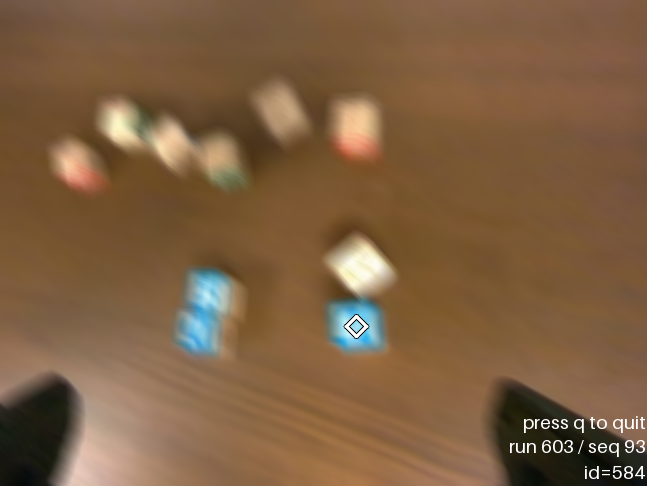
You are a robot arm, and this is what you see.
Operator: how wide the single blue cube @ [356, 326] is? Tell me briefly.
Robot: My estimate is 1.3 inches.
